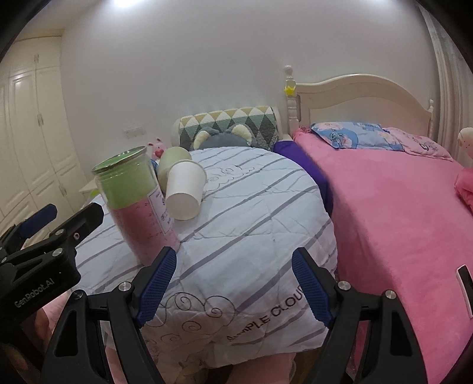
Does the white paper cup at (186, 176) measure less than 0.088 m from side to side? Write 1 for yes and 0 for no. 1
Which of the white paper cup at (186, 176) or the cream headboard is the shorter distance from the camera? white paper cup
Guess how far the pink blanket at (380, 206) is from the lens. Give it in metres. 0.442
